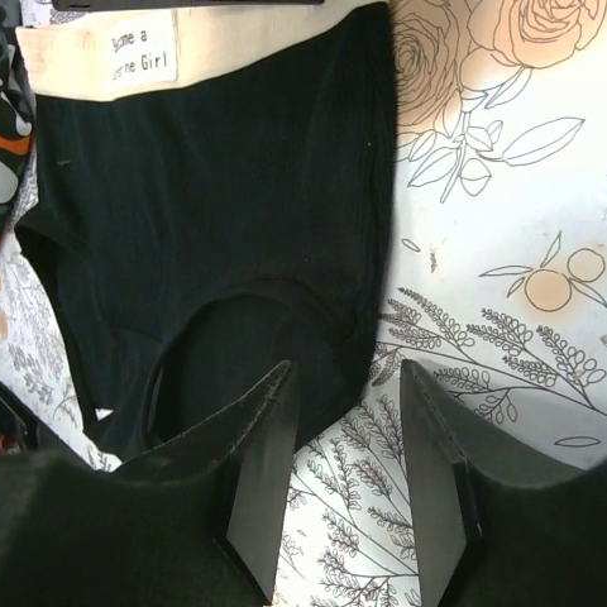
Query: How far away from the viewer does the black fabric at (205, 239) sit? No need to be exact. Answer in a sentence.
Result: The black fabric at (205, 239) has a depth from the camera of 21 centimetres.
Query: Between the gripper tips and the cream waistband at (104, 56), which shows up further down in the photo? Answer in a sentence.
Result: In the photo, the gripper tips appear further down.
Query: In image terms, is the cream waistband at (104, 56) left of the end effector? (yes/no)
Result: Yes
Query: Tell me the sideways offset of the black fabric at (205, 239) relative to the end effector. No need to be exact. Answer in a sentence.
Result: Seen from the wrist camera, the black fabric at (205, 239) is offset from the fingertips by 6 centimetres left.
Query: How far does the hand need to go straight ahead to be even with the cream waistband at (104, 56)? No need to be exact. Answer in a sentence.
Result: The axial distance from the jaws to the cream waistband at (104, 56) is 18 centimetres.
